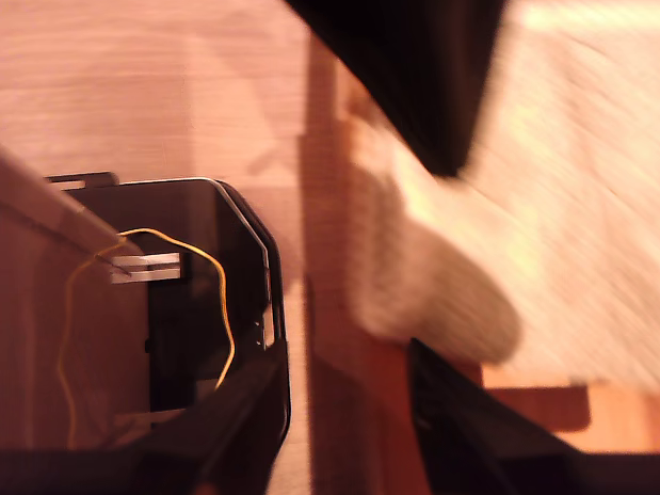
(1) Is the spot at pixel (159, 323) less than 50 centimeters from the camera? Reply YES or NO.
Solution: NO
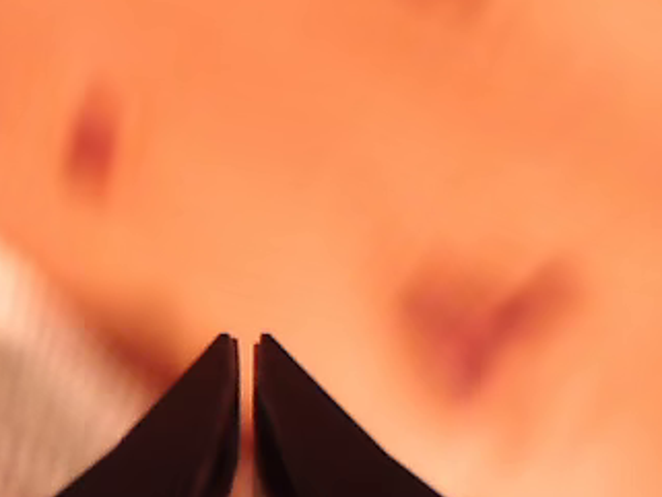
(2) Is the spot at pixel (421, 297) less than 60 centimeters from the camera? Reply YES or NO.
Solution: YES
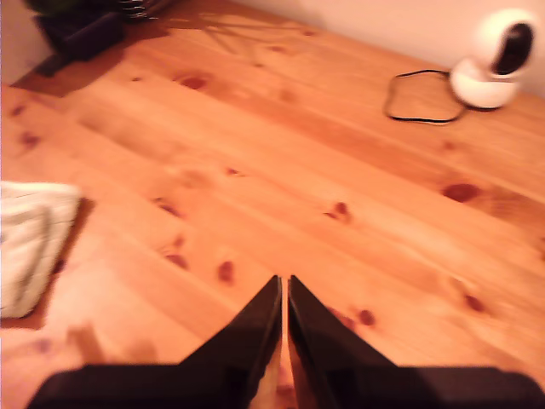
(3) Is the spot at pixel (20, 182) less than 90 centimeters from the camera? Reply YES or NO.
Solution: YES
